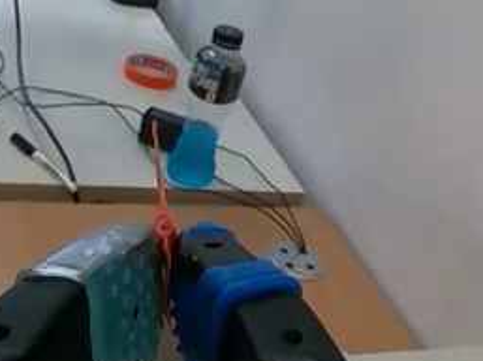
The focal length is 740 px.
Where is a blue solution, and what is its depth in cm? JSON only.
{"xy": [192, 162], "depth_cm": 100.9}
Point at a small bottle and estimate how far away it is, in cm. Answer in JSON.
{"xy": [217, 79], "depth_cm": 92.6}
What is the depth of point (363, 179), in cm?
99.4
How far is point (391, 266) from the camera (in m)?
0.948
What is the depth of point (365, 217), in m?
0.994
